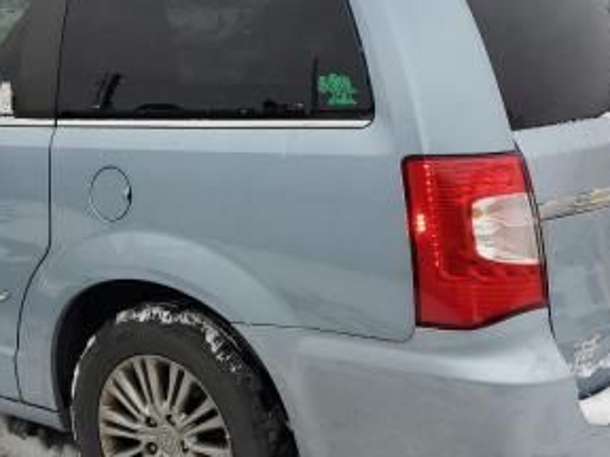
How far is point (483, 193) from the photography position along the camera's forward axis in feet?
7.64

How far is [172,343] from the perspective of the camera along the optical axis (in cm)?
268

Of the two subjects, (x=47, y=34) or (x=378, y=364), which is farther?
(x=47, y=34)

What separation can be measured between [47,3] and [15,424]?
1614 millimetres

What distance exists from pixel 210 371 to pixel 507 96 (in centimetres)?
100

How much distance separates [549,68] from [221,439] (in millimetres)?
1277

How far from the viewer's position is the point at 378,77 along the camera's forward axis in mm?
2381

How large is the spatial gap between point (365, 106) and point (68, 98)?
3.16ft

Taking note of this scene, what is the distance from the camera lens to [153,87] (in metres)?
2.75

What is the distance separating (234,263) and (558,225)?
77 cm

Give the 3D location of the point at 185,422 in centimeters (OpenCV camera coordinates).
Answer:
(-33, 53, 277)

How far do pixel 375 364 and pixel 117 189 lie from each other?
86cm

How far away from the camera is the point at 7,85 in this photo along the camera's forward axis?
303cm

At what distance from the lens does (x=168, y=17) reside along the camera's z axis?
108 inches

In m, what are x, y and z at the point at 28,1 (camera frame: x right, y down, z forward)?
(-0.84, -0.70, 3.03)

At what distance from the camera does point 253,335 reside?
255 cm

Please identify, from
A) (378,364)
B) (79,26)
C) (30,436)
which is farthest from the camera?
(30,436)

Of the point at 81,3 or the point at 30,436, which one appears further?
the point at 30,436

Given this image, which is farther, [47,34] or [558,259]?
[47,34]

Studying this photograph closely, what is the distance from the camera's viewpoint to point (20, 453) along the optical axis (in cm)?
350

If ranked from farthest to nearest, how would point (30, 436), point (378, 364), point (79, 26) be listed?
point (30, 436), point (79, 26), point (378, 364)

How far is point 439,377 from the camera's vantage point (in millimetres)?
2336

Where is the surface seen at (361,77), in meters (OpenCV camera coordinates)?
(0.13, -0.36, 2.41)
